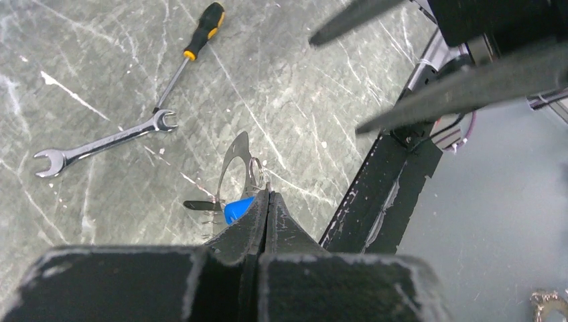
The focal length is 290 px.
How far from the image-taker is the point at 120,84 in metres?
0.390

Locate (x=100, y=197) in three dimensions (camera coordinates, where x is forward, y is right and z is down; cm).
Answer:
(35.0, -22.3, 4.2)

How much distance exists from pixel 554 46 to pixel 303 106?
0.380 metres

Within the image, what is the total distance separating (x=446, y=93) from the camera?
120 millimetres

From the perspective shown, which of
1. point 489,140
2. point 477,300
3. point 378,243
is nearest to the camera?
point 378,243

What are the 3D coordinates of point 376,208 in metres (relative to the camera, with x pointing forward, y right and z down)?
(0.470, 0.151, 0.074)

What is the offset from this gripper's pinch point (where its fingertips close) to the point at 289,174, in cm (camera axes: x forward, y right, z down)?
(28.9, 1.5, -0.1)

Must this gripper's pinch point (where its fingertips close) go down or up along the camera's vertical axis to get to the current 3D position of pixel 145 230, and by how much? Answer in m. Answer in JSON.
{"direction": "down", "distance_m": 0.066}

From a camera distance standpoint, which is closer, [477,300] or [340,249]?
[340,249]

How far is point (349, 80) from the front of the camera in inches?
20.57

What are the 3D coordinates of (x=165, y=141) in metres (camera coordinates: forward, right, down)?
(0.391, -0.160, -0.028)

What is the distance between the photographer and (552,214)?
0.613m

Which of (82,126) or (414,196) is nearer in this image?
(82,126)

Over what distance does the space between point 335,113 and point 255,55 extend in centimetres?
16.3

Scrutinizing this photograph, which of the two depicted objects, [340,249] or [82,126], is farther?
[340,249]

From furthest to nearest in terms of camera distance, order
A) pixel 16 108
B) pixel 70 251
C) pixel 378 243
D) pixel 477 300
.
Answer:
pixel 477 300 → pixel 378 243 → pixel 16 108 → pixel 70 251

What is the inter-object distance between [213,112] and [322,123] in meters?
0.177

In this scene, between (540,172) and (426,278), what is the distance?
0.819m

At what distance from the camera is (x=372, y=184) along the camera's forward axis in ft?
1.574

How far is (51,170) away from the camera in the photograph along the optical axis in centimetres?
33.6

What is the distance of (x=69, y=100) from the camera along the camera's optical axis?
1.196 ft

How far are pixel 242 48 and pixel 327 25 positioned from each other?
14.53 inches

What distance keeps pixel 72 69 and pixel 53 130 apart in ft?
0.281

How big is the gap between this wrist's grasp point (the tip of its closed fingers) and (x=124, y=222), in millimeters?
282

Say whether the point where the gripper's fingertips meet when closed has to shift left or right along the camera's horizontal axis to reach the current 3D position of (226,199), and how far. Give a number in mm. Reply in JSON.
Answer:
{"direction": "left", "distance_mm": 73}

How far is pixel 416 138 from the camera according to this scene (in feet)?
1.705

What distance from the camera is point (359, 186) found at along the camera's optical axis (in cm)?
47.2
